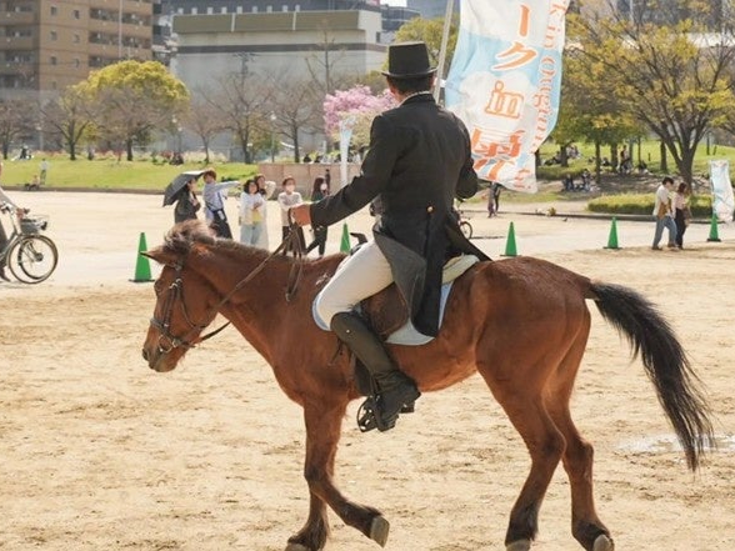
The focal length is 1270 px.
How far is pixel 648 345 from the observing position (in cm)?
640

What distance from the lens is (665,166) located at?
65.7m

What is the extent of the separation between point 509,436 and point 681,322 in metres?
7.28

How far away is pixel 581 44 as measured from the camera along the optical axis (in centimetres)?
5269

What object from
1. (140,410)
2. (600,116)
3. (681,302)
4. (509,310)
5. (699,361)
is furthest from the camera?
(600,116)

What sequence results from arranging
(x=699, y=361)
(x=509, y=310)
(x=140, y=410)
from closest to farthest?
(x=509, y=310) → (x=140, y=410) → (x=699, y=361)

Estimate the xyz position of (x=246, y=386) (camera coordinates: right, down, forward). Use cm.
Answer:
(-110, 101, 1157)

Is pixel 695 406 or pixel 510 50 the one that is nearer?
pixel 695 406

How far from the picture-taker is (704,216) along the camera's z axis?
137ft

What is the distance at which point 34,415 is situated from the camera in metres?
10.2

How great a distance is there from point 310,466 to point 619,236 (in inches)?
1111

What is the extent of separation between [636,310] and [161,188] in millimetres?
62900

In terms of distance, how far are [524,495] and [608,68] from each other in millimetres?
45763

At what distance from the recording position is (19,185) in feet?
233

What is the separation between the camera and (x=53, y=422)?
987 centimetres

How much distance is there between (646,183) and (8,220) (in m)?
33.9

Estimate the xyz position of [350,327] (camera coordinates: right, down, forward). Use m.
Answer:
(-0.08, 0.26, 6.35)

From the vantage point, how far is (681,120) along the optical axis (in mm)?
48360

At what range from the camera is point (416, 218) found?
6392mm

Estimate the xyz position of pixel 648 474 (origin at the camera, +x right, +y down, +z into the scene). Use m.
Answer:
(1.77, 1.25, 8.02)

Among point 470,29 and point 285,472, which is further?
point 470,29

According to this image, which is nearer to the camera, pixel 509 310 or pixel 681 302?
pixel 509 310

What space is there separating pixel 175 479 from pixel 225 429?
1650 mm
